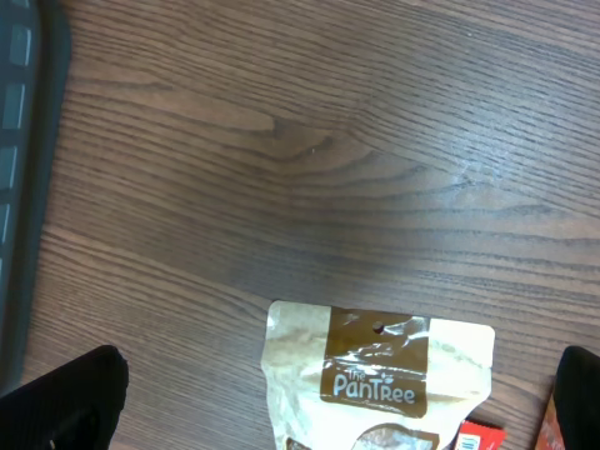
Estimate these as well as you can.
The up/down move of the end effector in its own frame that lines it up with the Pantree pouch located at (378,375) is 14 cm down.
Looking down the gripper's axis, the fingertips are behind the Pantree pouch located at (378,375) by 13 cm.
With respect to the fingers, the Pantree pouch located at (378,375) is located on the right.
